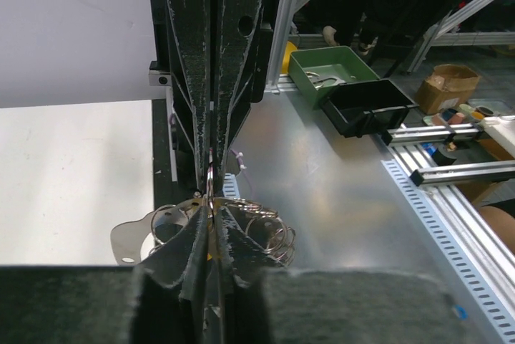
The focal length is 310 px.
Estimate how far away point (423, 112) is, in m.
2.474
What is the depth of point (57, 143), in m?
0.682
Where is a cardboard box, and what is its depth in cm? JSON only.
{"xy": [448, 87], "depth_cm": 232.9}
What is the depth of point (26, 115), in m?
0.741
